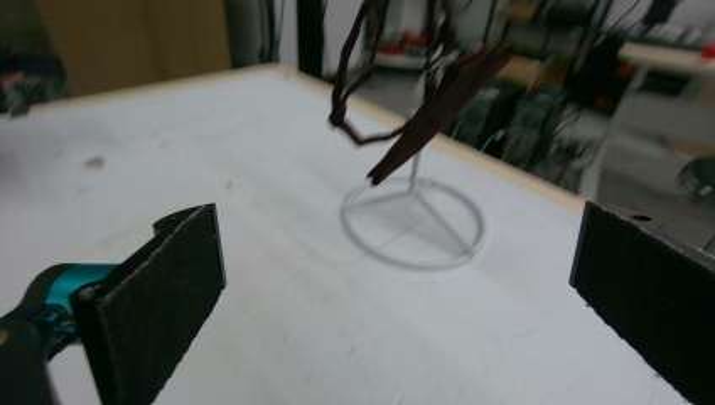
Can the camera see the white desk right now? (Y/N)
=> Y
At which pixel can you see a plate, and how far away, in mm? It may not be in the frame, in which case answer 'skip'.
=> skip
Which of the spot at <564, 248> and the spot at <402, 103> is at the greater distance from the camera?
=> The spot at <402, 103>
